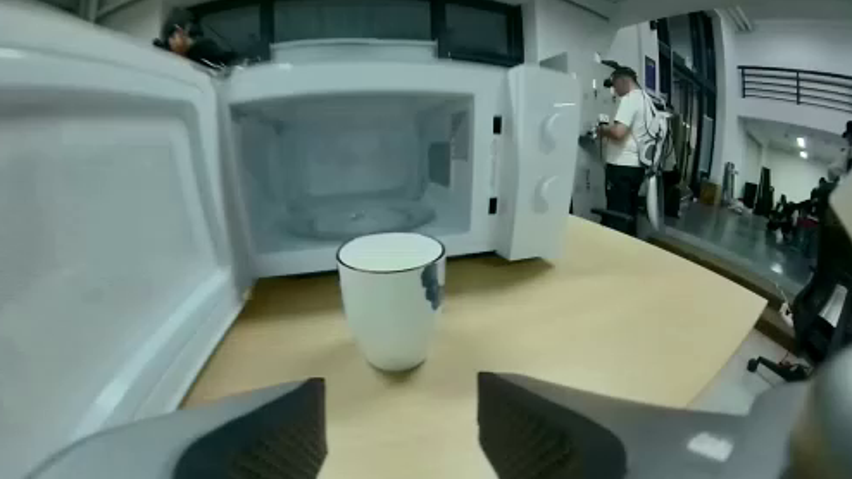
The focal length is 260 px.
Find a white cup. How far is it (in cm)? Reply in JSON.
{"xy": [390, 298], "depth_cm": 18.4}
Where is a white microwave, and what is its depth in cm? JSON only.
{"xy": [373, 171], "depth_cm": 55.6}
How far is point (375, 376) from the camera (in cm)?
20.5
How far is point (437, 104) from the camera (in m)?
0.342
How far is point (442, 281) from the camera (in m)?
0.204
